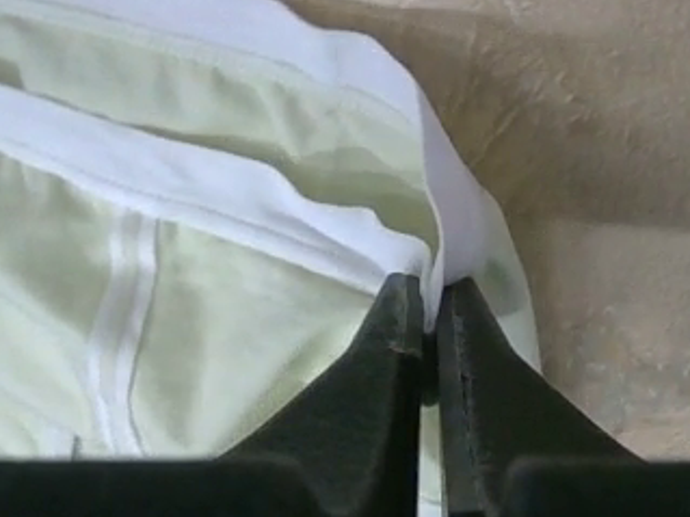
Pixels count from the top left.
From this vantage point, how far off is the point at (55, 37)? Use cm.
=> About 17.4 cm.
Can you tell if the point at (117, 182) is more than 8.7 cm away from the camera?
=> Yes.
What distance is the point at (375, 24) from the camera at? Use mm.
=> About 149 mm.
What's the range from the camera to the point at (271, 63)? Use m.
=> About 0.160 m.
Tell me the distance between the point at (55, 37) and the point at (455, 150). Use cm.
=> About 7.7 cm.
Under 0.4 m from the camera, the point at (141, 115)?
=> Yes.
